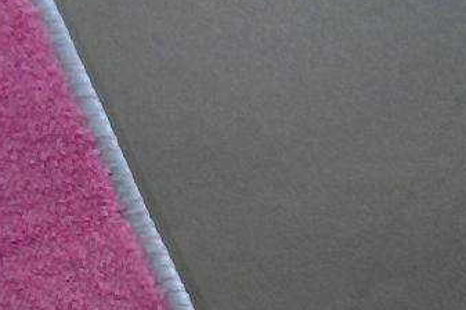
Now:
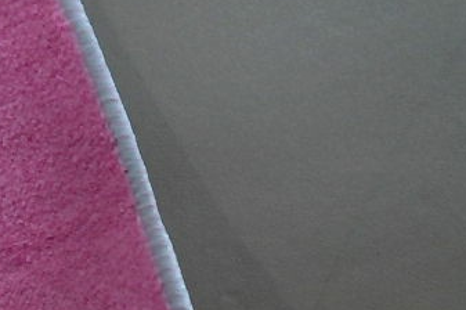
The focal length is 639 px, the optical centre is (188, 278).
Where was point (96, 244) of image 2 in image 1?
[65, 248]
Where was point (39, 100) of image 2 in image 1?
[0, 91]
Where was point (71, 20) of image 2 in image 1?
[38, 6]
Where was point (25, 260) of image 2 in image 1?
out of view
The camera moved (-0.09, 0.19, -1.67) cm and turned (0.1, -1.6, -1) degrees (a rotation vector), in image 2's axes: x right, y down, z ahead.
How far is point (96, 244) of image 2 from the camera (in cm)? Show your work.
Same point in image 1: (65, 248)
Lens distortion: small
With the camera's turn undone = (65, 248) rotated by (-0.1, 1.6, 1) degrees = (84, 247)
Parallax in x = 84 - 96 = -12 px
Pixels from centre = 84 - 188 = -104 px
Depth = (focal length × move right - pixels from centre × move ahead) / parallax = (639 × (-0.09) - (-104) × (-1.67)) / (-12) = (-57.51 - 173.68) / (-12) = -231.19 / (-12) = 19.3 cm
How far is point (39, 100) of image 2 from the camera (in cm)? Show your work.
Same point in image 1: (0, 91)
Lens distortion: small
With the camera's turn undone = (0, 91) rotated by (-0.1, 1.6, 1) degrees = (23, 91)
Parallax in x = 23 - 39 = -16 px
Pixels from centre = 23 - 188 = -165 px
Depth = (focal length × move right - pixels from centre × move ahead) / parallax = (639 × (-0.09) - (-165) × (-1.67)) / (-16) = (-57.51 - 275.55) / (-16) = -333.06 / (-16) = 20.8 cm
